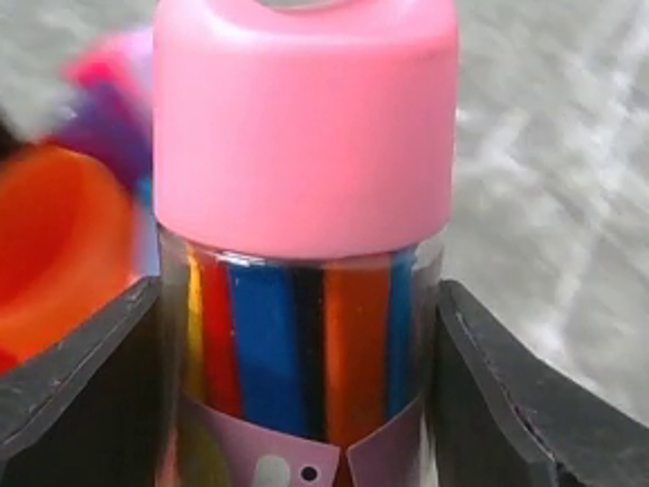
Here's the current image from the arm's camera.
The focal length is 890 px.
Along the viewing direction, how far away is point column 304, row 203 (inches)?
It's 4.4 inches away.
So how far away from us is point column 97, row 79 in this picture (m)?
It's about 0.292 meters away.
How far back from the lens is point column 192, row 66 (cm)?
Roughly 11.0 centimeters.
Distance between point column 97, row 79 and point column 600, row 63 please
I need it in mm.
Roughly 209 millimeters in a straight line.
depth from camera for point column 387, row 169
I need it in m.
I'd estimate 0.113 meters.
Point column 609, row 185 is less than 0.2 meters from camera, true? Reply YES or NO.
NO
